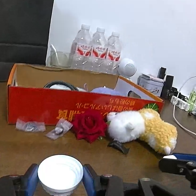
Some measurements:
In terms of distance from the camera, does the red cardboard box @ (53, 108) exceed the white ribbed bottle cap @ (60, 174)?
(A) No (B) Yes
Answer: B
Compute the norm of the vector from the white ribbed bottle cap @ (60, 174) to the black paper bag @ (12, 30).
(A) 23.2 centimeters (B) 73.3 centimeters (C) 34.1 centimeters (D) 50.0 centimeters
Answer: D
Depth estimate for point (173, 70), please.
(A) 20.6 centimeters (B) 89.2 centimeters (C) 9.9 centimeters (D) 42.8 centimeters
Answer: B
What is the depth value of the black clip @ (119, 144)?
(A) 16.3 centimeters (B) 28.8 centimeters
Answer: B
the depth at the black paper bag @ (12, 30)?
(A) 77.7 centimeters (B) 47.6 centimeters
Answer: B
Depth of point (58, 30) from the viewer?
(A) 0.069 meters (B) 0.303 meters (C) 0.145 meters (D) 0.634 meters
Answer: D
